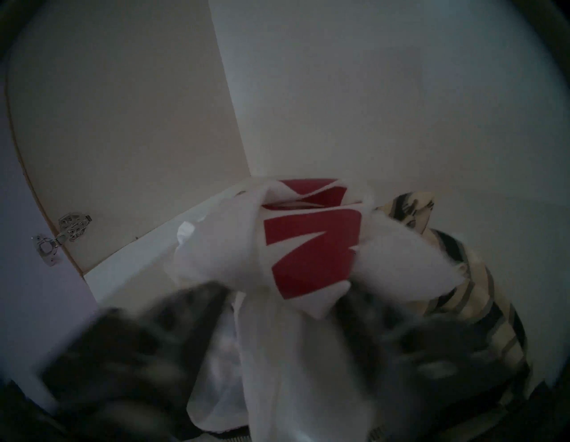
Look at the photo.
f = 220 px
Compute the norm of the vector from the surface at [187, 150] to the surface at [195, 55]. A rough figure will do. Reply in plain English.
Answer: The estimated distance from the surface at [195, 55] to the surface at [187, 150] is 24cm.
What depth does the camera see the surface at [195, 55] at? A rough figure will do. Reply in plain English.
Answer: In camera coordinates, the surface at [195, 55] has a depth of 49cm.
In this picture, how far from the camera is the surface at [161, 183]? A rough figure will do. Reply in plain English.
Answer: As far as I can tell, the surface at [161, 183] is 49cm from the camera.
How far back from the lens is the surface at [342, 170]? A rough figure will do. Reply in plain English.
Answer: The distance between the camera and the surface at [342, 170] comes out to 51cm.
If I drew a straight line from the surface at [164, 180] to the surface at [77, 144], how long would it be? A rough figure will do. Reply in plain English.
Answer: distance from the surface at [164, 180] to the surface at [77, 144] is roughly 20cm
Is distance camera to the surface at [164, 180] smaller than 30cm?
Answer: No.
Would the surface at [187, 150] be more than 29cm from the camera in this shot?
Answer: Yes.
